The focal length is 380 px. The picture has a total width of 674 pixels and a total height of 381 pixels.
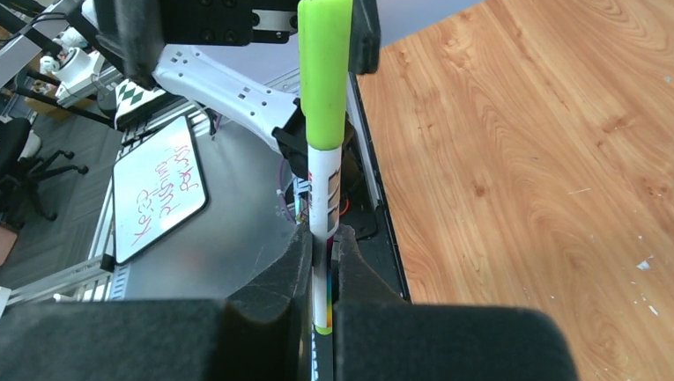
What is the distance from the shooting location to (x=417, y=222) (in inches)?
18.75

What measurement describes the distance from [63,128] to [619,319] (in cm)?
420.0

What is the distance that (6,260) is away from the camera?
2.693 meters

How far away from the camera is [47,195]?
2.925 metres

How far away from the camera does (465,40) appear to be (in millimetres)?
598

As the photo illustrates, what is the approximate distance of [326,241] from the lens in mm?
128

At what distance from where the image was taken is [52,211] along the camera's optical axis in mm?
2755

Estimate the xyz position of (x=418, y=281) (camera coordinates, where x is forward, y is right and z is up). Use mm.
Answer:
(437, 95, -105)

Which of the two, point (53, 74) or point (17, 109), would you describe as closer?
point (53, 74)

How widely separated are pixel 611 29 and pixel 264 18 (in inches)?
20.69

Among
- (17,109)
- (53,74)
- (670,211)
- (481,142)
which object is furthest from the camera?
(17,109)

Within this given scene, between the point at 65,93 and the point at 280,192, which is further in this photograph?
the point at 65,93

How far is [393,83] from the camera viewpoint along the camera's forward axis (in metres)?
0.619

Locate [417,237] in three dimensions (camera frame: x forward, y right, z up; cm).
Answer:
(46.6, 9.9, -5.7)

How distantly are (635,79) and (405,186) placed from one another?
30.3 cm

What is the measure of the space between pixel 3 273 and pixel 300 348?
344.9 centimetres

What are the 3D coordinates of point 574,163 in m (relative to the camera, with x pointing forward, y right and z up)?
(0.426, 0.272, 0.031)

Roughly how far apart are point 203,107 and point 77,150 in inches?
115.95

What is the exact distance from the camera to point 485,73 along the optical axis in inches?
21.53

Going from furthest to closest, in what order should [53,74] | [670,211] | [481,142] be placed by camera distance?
[53,74] → [481,142] → [670,211]

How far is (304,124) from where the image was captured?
1.454 feet

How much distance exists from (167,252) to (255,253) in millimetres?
190
